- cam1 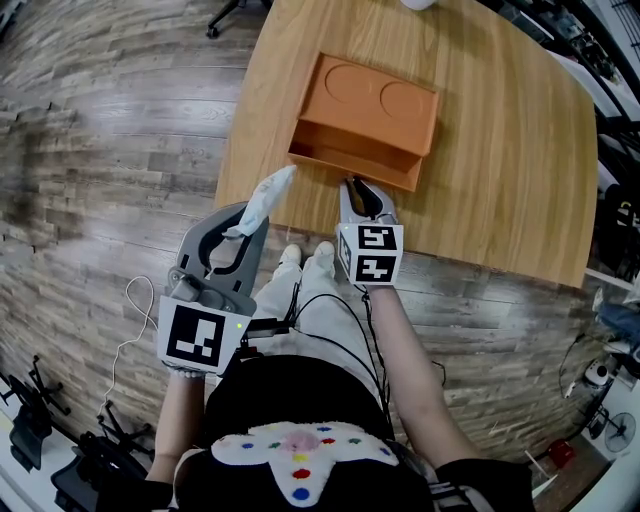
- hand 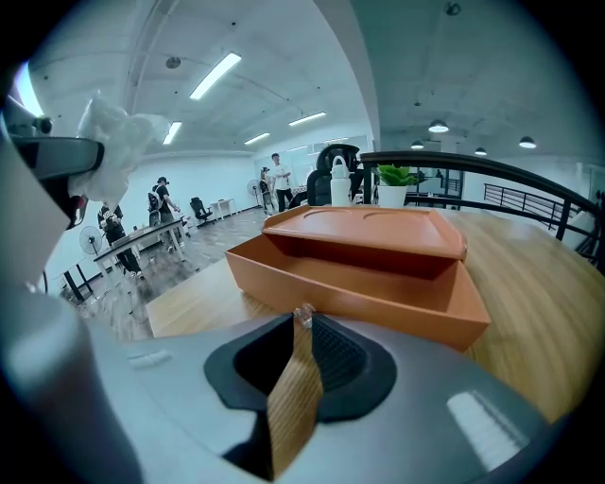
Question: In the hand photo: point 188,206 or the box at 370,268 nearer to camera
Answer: box at 370,268

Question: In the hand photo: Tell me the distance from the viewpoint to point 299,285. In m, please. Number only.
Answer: 0.12

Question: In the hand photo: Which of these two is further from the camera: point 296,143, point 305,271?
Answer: point 296,143

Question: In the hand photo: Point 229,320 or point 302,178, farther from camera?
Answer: point 302,178

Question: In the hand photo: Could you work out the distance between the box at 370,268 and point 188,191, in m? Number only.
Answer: 6.17

